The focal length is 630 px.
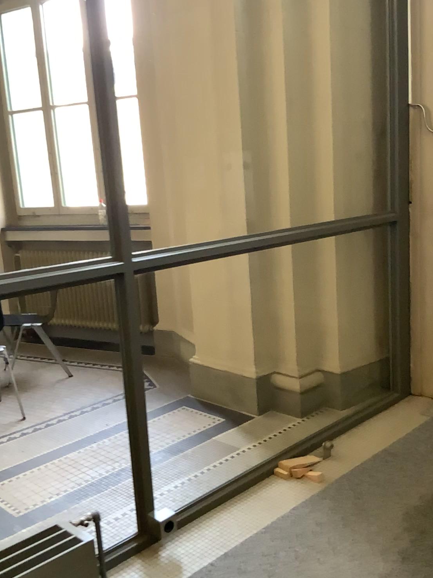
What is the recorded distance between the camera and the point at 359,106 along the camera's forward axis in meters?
3.63

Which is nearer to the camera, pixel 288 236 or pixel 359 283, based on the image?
pixel 288 236

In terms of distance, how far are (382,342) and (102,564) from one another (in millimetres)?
2369

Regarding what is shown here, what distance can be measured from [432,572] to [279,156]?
2286mm

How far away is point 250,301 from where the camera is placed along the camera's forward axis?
12.3 ft

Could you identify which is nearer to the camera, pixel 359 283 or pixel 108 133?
pixel 108 133

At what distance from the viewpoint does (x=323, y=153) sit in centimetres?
362

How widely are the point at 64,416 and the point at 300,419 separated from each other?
4.89 ft

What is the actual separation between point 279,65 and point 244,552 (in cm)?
255

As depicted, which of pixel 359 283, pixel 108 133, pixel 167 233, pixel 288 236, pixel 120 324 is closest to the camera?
pixel 108 133

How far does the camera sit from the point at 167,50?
4.48 m

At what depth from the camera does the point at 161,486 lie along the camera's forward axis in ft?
9.65

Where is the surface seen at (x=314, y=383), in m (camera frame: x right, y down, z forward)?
(0.59, 0.57, 3.77)

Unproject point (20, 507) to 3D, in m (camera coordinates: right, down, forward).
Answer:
(-0.90, 1.00, 2.90)

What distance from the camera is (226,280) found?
384 centimetres

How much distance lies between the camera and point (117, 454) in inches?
134

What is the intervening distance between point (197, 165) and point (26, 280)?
2038mm

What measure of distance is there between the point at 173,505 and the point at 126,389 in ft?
2.04

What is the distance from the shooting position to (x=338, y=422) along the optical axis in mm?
3547

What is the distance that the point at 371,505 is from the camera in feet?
8.80

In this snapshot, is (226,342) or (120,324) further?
(226,342)

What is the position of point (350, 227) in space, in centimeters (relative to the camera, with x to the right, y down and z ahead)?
(73, -33, 342)

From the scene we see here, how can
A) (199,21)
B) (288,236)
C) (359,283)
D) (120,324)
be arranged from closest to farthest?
(120,324) → (288,236) → (199,21) → (359,283)
